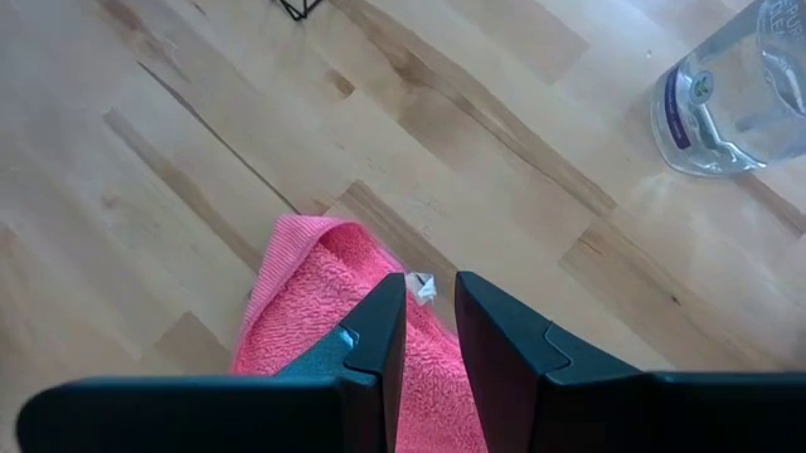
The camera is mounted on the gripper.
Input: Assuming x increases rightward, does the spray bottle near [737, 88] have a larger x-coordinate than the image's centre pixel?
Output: Yes.
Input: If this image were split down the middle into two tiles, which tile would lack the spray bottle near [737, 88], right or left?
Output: Left.
